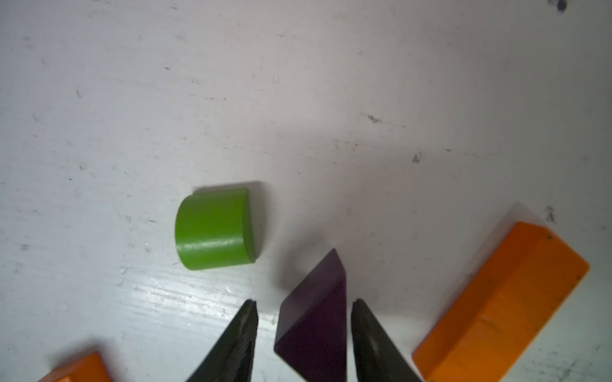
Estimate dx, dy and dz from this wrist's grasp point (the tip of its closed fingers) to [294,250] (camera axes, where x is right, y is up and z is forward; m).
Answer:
(-0.005, 0.021, 0.017)

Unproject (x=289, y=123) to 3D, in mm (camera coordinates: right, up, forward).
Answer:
(-7, 31, 107)

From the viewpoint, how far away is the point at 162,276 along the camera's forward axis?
110 millimetres

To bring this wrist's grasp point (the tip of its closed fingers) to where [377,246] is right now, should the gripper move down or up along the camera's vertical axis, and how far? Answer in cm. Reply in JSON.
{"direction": "up", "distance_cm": 2.3}

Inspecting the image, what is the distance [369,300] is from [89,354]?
0.484 feet

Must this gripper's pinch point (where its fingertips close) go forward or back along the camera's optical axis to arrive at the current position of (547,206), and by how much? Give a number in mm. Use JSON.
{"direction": "forward", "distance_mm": 18}

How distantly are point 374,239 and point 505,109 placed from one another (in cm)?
9.2

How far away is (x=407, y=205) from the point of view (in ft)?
0.367

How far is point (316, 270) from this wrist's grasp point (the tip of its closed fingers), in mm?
19

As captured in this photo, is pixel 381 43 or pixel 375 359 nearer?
pixel 375 359

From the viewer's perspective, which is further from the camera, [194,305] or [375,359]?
[194,305]

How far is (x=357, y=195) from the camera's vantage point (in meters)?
0.111

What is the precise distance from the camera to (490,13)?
0.354ft

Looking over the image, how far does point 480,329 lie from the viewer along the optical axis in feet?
0.333

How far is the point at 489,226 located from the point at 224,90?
0.497ft

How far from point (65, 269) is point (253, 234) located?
9.6 cm

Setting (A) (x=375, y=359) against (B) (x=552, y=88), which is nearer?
(A) (x=375, y=359)

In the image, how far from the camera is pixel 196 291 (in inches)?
4.40

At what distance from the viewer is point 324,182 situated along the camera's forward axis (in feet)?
0.361

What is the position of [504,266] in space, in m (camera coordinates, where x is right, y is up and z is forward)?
(0.098, -0.035, 0.105)

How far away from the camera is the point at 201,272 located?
111 millimetres

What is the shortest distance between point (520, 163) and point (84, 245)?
0.227m

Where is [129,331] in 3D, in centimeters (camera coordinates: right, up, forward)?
(-9.1, -6.9, 11.2)

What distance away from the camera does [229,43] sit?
0.341 ft

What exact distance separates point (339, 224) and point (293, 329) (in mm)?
50
